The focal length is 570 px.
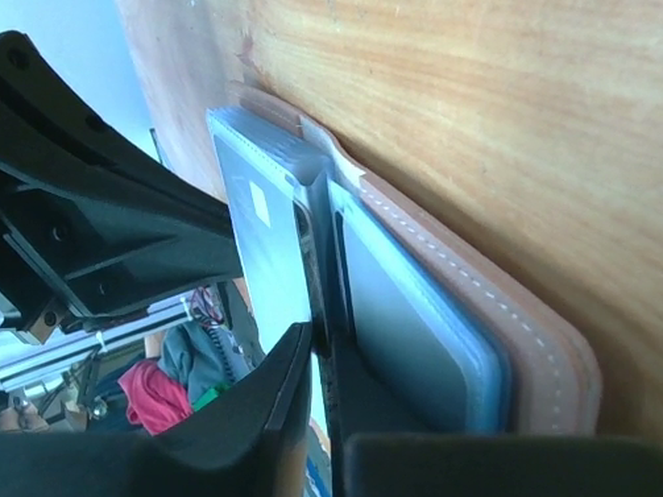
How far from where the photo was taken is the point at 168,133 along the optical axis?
57.3 cm

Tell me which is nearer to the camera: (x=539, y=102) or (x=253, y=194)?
(x=539, y=102)

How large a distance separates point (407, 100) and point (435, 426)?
0.055 m

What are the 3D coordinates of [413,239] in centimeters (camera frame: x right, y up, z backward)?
(1.4, 0.2, -9.7)

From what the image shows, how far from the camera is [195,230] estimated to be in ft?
0.678

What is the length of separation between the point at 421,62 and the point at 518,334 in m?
0.041

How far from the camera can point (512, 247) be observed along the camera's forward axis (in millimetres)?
77

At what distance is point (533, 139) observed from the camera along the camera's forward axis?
0.065 m

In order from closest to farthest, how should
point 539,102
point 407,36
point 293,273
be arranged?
point 539,102
point 407,36
point 293,273

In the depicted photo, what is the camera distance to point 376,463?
0.032 metres

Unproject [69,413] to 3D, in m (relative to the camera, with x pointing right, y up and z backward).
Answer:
(-0.444, -0.279, -0.957)

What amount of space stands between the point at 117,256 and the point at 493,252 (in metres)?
0.167

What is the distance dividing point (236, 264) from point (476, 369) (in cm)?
14.9

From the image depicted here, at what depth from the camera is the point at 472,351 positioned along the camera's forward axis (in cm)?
8.1

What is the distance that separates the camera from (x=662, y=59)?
0.154 feet

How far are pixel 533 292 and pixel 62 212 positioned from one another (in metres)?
0.188

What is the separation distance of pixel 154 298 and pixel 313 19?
0.478ft

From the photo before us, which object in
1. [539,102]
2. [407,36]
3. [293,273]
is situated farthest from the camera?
[293,273]

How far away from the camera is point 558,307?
0.234 feet

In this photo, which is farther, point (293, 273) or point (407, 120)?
point (293, 273)

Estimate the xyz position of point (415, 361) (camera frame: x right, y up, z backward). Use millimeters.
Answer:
(15, -20, -100)

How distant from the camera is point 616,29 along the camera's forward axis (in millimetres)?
50

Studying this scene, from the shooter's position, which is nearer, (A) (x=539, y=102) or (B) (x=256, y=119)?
(A) (x=539, y=102)
